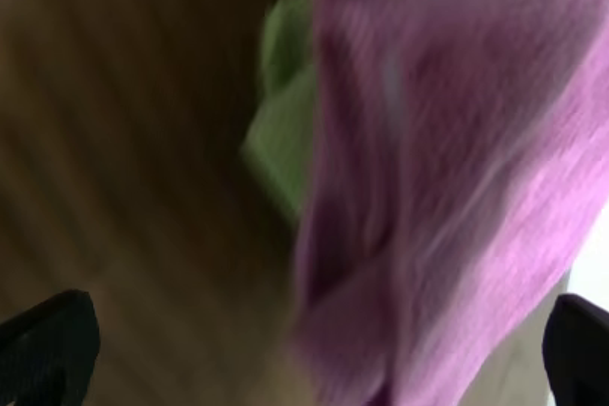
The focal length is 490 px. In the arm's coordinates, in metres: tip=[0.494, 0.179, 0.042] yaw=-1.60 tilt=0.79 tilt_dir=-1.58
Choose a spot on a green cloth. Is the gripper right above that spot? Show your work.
Green cloth: pixel (277, 148)
Spot straight below the gripper: (177, 214)
Error right in the image ~ 0.021 m
Error up in the image ~ 0.018 m
Image right, in the arm's axes = (cos(yaw), sin(yaw)) = (cos(-1.60), sin(-1.60)) = (-0.029, -1.000)
Image up, in the arm's axes = (-sin(yaw), cos(yaw)) = (1.000, -0.029)
Move = error right * image right + error up * image up = 0.021 * (-0.029, -1.000) + 0.018 * (1.000, -0.029) = (0.017, -0.022) m
Goal = tip + move = (0.494, 0.179) + (0.017, -0.022) = (0.511, 0.157) m
Distance to move = sqrt(0.017**2 + (-0.022)**2) = 0.028 m
Lined up (within 0.02 m)? 0.028 >= 0.02, so no
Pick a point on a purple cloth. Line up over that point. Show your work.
Purple cloth: pixel (512, 8)
Spot straight below the gripper: (177, 214)
Error right in the image ~ 0.054 m
Error up in the image ~ 0.053 m
Image right, in the arm's axes = (cos(yaw), sin(yaw)) = (cos(-1.60), sin(-1.60)) = (-0.029, -1.000)
Image up, in the arm's axes = (-sin(yaw), cos(yaw)) = (1.000, -0.029)
Move = error right * image right + error up * image up = 0.054 * (-0.029, -1.000) + 0.053 * (1.000, -0.029) = (0.051, -0.056) m
Goal = tip + move = (0.494, 0.179) + (0.051, -0.056) = (0.545, 0.123) m
Distance to move = sqrt(0.051**2 + (-0.056)**2) = 0.076 m
Already lined up (within 0.02 m)? 0.076 >= 0.02, so no
